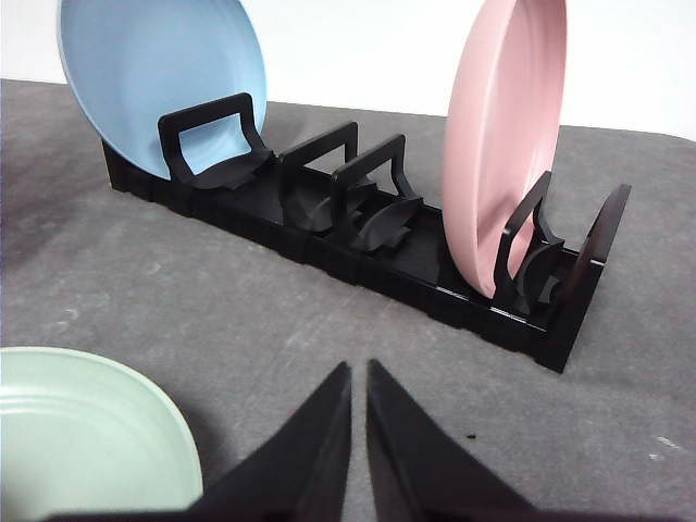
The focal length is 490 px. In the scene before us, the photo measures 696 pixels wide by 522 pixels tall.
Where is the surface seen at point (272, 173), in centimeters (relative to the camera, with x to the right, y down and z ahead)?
(-8.2, -8.3, 47.3)

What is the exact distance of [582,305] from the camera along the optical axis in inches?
10.52

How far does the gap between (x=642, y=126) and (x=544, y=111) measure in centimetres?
38.0

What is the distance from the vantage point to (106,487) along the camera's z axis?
0.208 metres

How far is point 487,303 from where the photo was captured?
0.307 m

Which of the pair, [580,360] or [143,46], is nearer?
[580,360]

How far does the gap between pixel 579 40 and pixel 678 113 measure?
0.552 ft

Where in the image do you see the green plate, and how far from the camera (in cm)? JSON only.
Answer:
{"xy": [87, 434], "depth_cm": 22.6}

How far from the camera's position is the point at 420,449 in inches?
3.23

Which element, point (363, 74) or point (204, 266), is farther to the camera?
point (363, 74)

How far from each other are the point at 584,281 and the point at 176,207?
0.316 m

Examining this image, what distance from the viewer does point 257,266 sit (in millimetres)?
360

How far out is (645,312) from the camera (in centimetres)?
34.6

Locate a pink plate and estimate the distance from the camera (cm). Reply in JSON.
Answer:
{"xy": [507, 140], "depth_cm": 35.2}

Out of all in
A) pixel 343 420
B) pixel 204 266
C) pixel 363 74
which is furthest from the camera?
pixel 363 74

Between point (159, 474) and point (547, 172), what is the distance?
0.294 m

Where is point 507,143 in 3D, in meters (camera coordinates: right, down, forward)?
(0.107, -0.084, 0.354)

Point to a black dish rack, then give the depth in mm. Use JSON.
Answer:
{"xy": [360, 234], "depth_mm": 359}

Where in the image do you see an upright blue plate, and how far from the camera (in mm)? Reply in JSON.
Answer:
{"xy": [163, 75], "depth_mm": 429}

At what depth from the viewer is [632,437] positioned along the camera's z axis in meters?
0.257

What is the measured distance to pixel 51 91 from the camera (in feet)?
2.171
